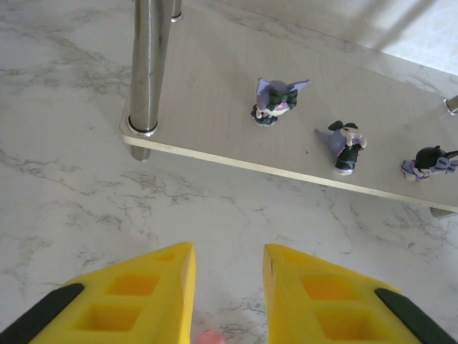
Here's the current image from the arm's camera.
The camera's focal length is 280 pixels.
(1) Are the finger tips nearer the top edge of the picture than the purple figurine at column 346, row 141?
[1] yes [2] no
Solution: [2] no
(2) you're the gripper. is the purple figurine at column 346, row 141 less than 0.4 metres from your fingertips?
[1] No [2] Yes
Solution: [2] Yes
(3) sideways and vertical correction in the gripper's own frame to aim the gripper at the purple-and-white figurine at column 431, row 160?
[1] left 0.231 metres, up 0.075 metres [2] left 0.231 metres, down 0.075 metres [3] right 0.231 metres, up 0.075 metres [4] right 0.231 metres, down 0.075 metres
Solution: [4] right 0.231 metres, down 0.075 metres
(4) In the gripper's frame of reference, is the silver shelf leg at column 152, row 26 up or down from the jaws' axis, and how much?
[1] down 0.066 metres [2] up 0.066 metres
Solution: [2] up 0.066 metres
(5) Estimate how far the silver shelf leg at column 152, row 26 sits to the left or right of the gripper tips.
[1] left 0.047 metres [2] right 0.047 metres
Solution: [1] left 0.047 metres
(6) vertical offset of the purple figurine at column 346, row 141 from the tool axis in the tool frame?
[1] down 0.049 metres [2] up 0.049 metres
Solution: [1] down 0.049 metres
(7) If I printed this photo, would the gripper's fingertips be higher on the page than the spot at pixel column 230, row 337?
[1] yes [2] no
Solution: [1] yes
